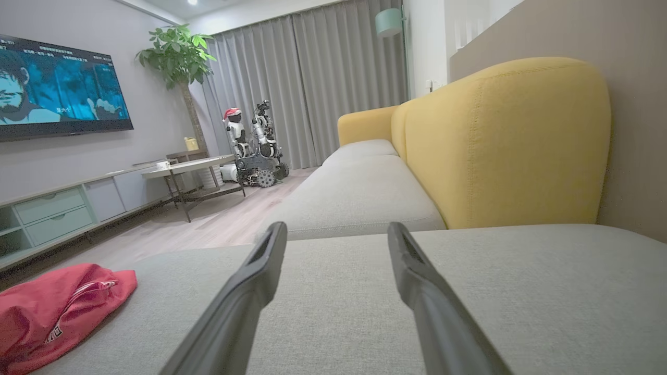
Prompt: How far is the surface at (x=251, y=14) from where the picture was taken?
Response: 3.34 m.

Prompt: Between the surface at (x=311, y=35) and the garment at (x=51, y=307), which is nearer the lens?
Response: The garment at (x=51, y=307).

Prompt: Report the depth value at the surface at (x=289, y=94).
Response: 3.65 m.

Prompt: Let me know how far beyond the surface at (x=285, y=330) the TV at (x=58, y=88) sits along the viewing direction.
Response: 1.63 m.

Prompt: camera-to-surface at (x=108, y=179) minus camera-to-surface at (x=499, y=52)?
Response: 1.04 m.

Prompt: Could you check if the surface at (x=515, y=303) is closer to the camera than 0.1 m?
Response: No.

